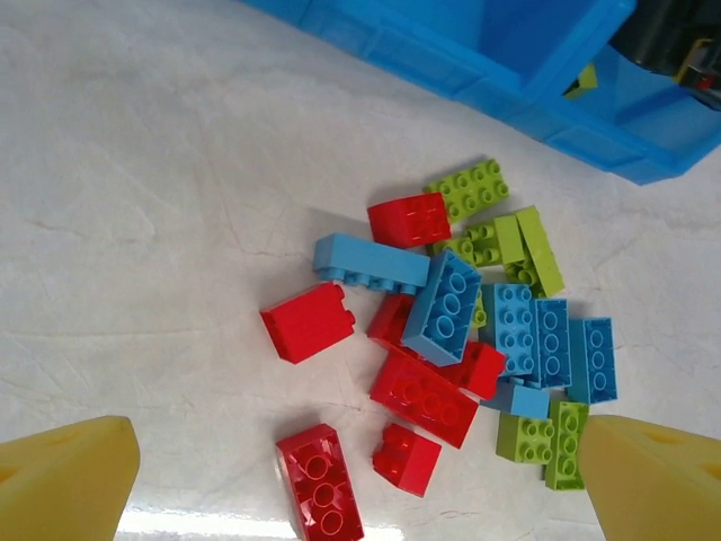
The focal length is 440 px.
<question>The tray wall at column 507, row 45 is how far from the camera?</question>
<answer>30.4 cm</answer>
<question>Calculate the distance from the spot at pixel column 338, row 485 to the tray wall at column 507, row 45.</question>
<answer>30.5 cm</answer>
<question>For this image, determine the depth of the spot at pixel column 172, row 201.</question>
<answer>24.3 cm</answer>
<question>How far back from the lens is the spot at pixel column 338, row 485?</question>
<answer>24.7 cm</answer>
<question>How far does the red bricks at column 323, row 481 lie from the point of view of this shot?</question>
<answer>24.5 cm</answer>
